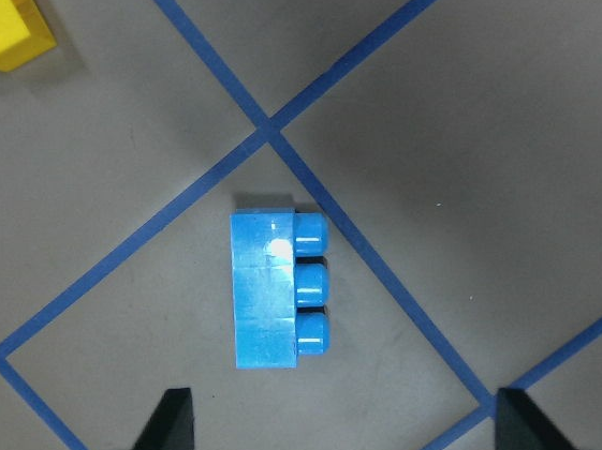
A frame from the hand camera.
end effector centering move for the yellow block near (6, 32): Left: 182 millimeters, then up: 148 millimeters
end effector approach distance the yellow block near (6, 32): 133 millimeters
